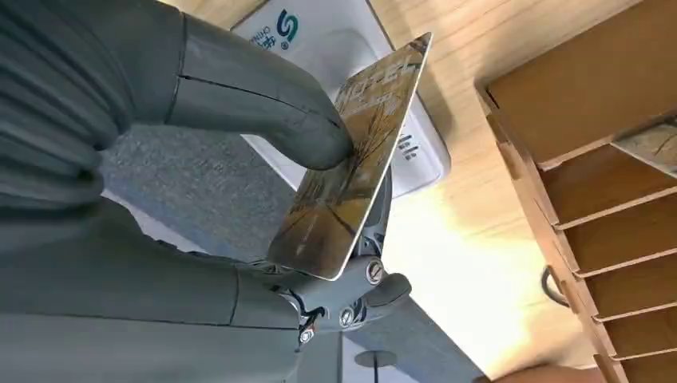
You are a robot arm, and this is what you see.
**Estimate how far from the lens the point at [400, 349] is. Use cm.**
213.8 centimeters.

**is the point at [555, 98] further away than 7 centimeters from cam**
Yes

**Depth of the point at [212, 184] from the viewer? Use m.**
About 1.235 meters.

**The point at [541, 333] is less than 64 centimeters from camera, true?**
Yes

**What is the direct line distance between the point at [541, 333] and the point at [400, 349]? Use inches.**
Estimated: 76.7 inches.

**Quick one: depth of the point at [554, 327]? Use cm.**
Its depth is about 36.6 centimeters.

